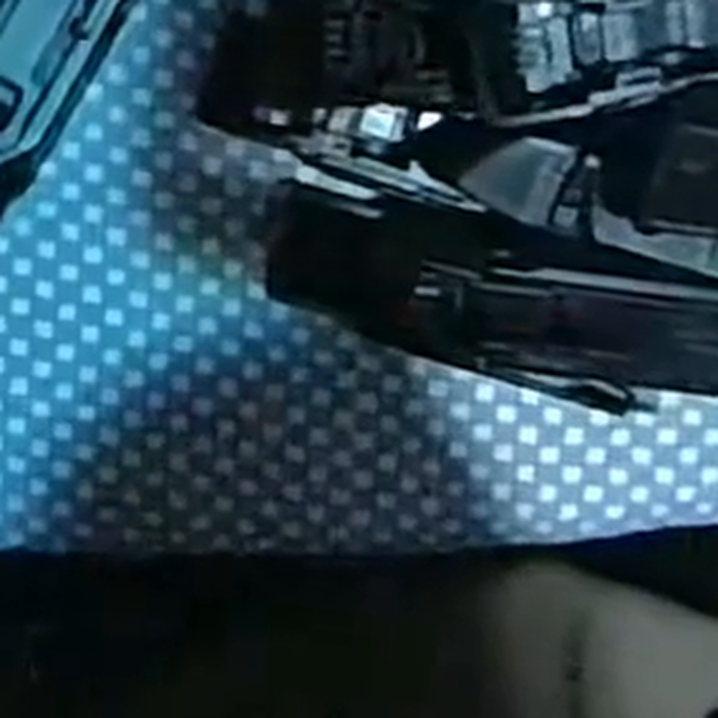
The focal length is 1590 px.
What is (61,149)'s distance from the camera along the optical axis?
26.0cm

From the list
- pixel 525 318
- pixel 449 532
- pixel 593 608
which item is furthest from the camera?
pixel 593 608

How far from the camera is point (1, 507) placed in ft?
0.886

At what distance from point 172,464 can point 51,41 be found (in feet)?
0.244

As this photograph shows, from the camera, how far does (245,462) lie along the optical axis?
271 millimetres

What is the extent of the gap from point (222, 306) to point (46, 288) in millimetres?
30

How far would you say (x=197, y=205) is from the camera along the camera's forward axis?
10.37 inches

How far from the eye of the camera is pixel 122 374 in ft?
0.875

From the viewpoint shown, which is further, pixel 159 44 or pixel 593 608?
pixel 593 608

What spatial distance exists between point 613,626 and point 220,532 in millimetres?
97

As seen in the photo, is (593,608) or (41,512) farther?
(593,608)

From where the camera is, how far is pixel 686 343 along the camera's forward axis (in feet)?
0.845

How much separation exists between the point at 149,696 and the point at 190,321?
82mm

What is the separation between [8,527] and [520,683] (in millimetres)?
108

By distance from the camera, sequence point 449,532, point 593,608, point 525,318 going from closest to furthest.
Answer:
point 525,318
point 449,532
point 593,608

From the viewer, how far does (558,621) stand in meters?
0.328

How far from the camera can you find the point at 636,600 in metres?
0.335

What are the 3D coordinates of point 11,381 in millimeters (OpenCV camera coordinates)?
(-58, 4, 265)

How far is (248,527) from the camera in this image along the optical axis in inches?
10.76

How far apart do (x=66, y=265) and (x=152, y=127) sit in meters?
0.027

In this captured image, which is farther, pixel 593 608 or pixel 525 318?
pixel 593 608

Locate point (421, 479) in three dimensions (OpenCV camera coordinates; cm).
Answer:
(1.1, 2.0, 27.3)

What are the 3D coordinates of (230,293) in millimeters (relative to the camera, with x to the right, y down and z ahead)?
(-22, -11, 265)
